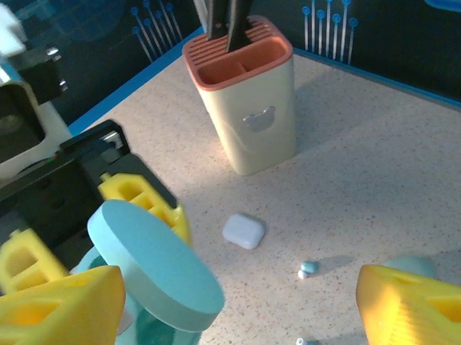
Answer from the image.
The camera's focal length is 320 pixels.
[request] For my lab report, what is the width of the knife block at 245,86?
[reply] 0.122 m
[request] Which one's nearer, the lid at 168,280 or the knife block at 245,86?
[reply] the lid
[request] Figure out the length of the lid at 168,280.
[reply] 0.056 m
